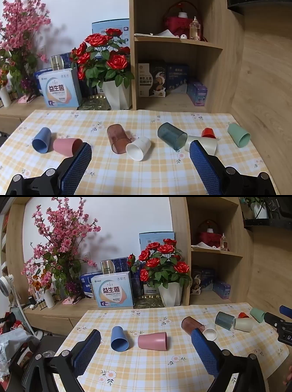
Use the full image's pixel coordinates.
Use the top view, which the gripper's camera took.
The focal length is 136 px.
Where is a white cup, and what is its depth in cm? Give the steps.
Location: (139, 148)
Edge pixels: (131, 158), (144, 136)
Apparent size = √((144 − 131)² + (158 − 136)²) = 26 px
Actual size ≈ 8.4 cm
Depth = focal length × actual size / apparent size = 136 × 8.4 / 26 = 43.9 cm
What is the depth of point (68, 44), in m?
0.849
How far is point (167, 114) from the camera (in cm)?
65.7
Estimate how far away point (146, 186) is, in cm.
33.4
